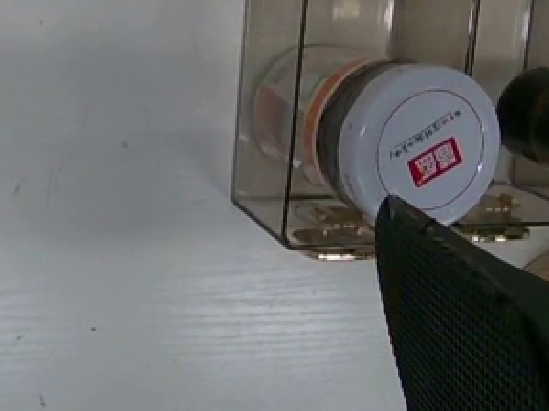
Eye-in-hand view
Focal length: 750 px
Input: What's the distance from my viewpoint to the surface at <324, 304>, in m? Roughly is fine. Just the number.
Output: 0.39
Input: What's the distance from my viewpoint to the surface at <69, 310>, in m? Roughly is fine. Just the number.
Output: 0.34
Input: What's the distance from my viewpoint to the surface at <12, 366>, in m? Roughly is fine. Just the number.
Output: 0.33
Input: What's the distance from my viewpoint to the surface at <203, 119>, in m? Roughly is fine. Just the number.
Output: 0.34
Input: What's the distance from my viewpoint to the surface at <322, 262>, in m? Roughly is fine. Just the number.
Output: 0.39
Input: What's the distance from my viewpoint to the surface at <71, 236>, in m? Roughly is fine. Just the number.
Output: 0.33
